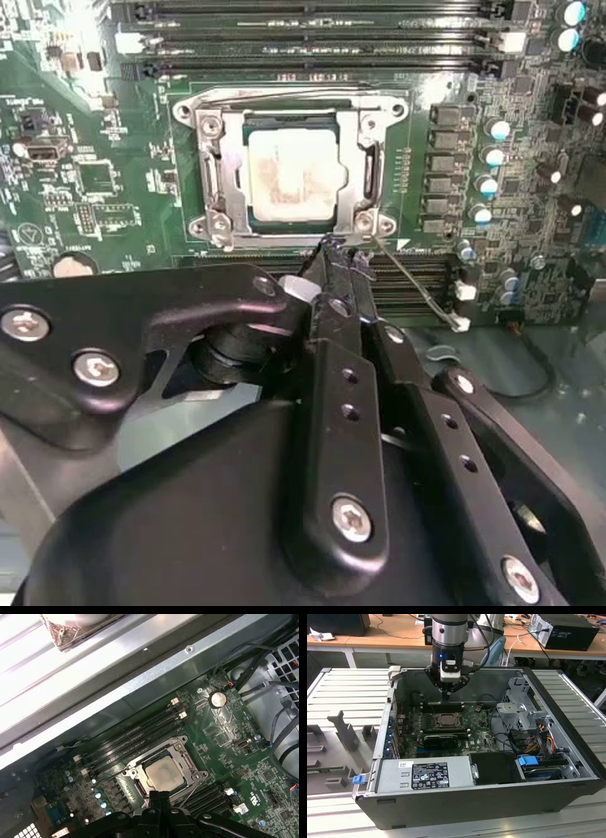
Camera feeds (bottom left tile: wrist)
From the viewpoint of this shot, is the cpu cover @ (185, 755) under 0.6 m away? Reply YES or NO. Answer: YES
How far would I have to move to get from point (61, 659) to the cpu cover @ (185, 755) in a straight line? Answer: Roughly 237 mm.
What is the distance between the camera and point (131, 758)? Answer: Close to 254 mm.
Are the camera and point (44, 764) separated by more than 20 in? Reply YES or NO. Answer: NO
